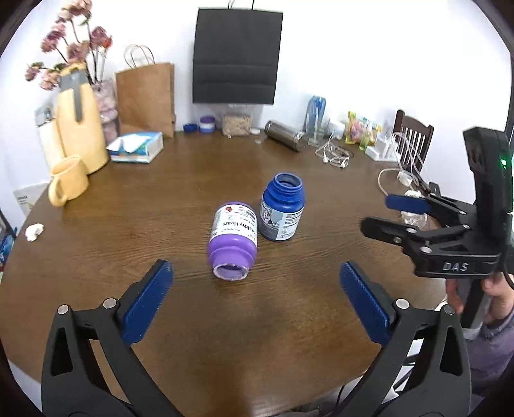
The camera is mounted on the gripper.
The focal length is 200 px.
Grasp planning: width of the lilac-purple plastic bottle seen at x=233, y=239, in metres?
0.057m
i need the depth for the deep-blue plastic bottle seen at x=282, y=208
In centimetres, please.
27.9cm
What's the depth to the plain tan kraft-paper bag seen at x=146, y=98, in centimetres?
54.0cm
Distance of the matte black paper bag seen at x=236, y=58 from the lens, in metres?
0.484m
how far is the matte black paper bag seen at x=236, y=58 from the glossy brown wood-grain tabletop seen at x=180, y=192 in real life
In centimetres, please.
44.4cm
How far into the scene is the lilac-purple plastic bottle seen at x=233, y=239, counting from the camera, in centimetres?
22.1cm
